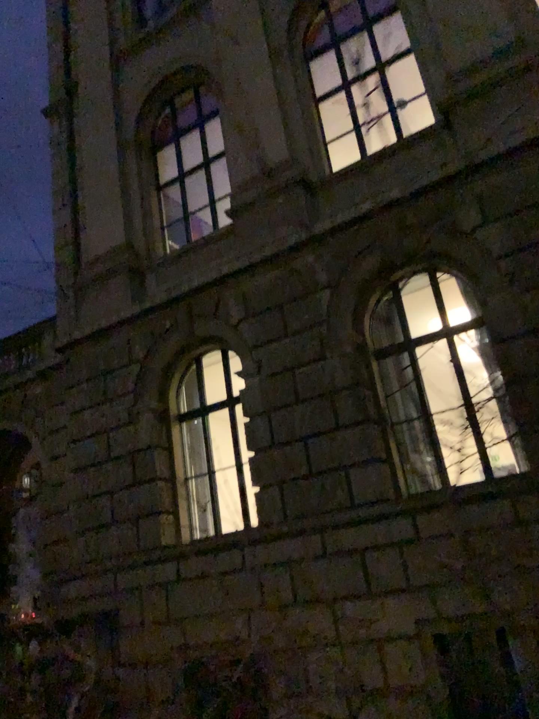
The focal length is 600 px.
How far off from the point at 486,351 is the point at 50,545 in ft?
3.97

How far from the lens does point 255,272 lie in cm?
92

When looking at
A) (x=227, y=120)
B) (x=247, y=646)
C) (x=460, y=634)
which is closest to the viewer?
(x=227, y=120)

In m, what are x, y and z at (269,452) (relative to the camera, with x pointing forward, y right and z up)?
(1.14, 0.00, -0.19)

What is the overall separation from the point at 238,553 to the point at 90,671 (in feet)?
1.21

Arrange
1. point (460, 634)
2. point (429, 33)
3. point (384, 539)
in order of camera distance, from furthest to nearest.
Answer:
point (460, 634), point (384, 539), point (429, 33)

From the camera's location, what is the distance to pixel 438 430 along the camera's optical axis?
175 centimetres

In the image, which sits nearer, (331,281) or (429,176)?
(429,176)

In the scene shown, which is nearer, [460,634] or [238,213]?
[238,213]

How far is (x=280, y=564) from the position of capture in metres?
1.11

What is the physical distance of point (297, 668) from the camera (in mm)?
1001

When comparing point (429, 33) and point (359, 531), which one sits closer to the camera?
point (429, 33)

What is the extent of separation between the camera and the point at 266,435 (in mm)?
1135

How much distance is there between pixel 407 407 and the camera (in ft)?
3.00

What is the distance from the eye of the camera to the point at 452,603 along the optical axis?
153 cm

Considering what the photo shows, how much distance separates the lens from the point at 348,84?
77cm

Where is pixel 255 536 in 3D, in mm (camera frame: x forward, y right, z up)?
(1197, -25, -367)

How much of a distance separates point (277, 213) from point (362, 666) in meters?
0.90

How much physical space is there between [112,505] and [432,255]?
669 millimetres

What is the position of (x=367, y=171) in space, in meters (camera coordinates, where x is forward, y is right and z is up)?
(0.82, 0.14, 0.24)

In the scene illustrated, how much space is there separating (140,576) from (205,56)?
963 mm

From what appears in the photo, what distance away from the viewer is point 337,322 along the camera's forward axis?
94cm

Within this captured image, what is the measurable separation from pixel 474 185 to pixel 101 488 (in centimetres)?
77
